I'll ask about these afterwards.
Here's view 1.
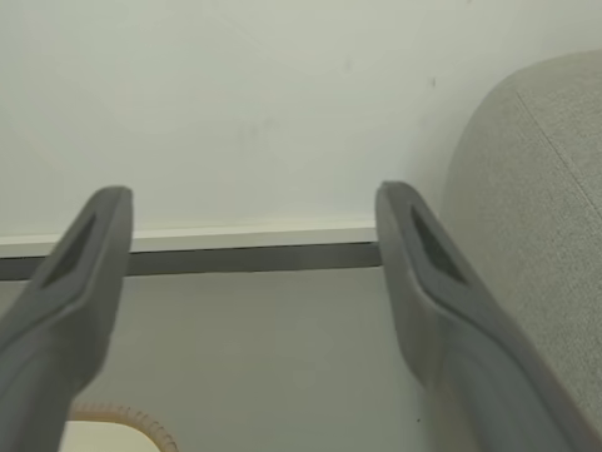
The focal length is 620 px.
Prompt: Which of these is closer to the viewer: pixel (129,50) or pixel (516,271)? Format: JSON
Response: {"value": "pixel (516,271)"}

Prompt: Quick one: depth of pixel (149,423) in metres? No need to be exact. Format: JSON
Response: {"value_m": 0.45}

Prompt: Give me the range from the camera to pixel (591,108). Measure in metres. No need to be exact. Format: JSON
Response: {"value_m": 0.43}

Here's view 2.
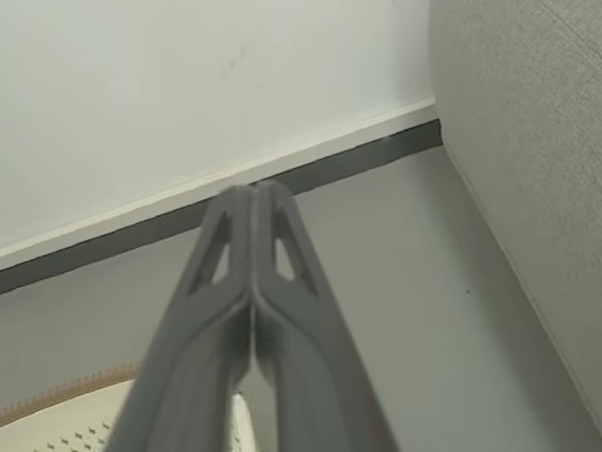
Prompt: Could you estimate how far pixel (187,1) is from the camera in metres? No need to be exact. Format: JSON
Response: {"value_m": 0.60}

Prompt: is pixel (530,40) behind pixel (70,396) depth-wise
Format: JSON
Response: {"value": false}

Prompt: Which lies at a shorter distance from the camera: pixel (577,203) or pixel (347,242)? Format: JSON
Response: {"value": "pixel (577,203)"}

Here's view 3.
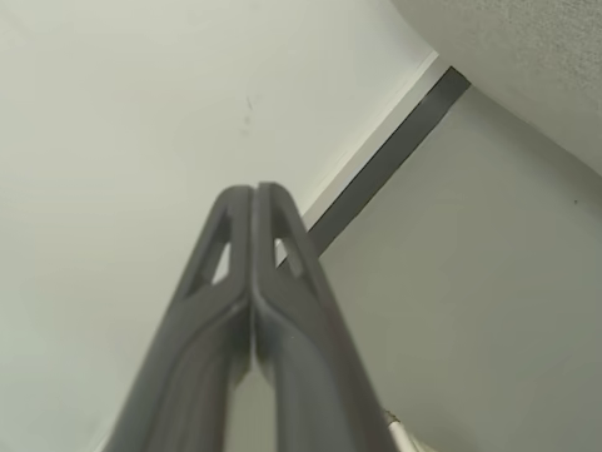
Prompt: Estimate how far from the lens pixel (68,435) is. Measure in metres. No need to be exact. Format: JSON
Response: {"value_m": 0.82}

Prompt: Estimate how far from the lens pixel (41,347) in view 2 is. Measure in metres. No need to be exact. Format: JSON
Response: {"value_m": 0.73}

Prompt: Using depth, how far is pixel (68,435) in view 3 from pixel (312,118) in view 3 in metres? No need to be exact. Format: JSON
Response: {"value_m": 0.53}

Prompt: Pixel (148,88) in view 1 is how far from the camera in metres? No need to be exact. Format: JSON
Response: {"value_m": 0.63}

